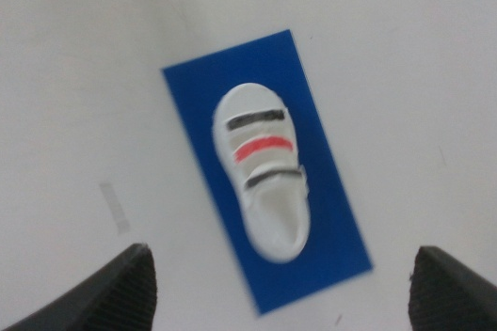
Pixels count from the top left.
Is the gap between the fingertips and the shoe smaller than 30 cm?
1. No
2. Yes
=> 2.
